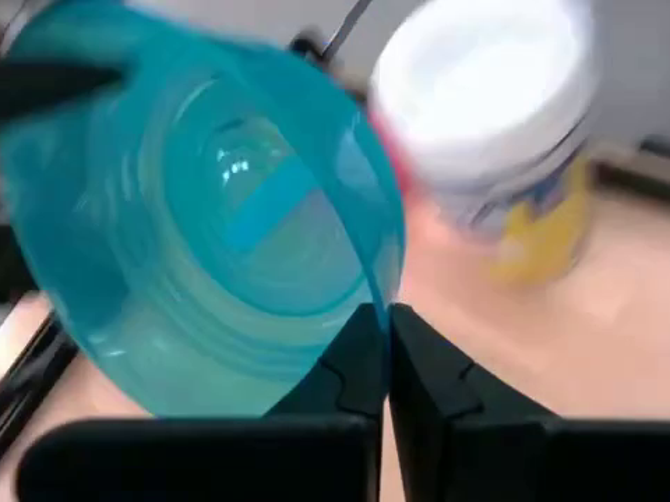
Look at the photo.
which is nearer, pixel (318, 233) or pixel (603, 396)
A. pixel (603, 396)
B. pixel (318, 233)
B. pixel (318, 233)
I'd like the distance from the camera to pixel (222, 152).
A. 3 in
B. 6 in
B. 6 in
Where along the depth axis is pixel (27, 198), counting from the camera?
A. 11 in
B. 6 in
B. 6 in
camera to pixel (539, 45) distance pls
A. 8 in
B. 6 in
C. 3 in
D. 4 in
A. 8 in
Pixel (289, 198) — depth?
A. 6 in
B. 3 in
A. 6 in
